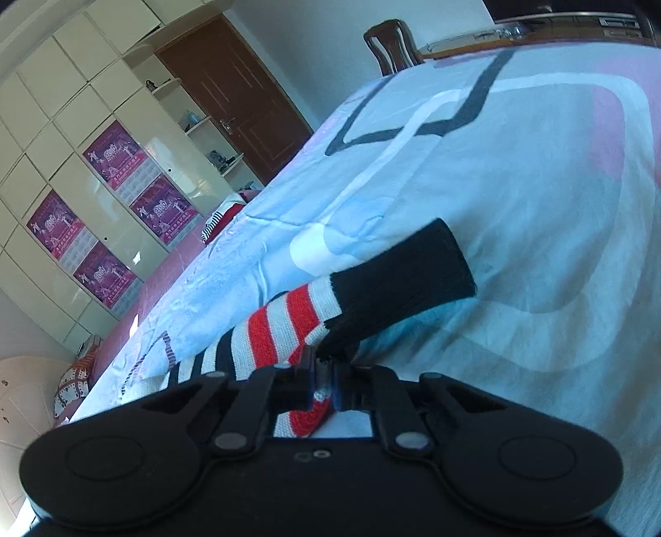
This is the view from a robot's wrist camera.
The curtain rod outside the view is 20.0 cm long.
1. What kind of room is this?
A bedroom
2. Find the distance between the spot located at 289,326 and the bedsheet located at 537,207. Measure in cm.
16.1 centimeters
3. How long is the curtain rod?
20.0 cm
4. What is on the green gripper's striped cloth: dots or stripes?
Stripes, but the gripper is black
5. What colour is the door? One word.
Brown
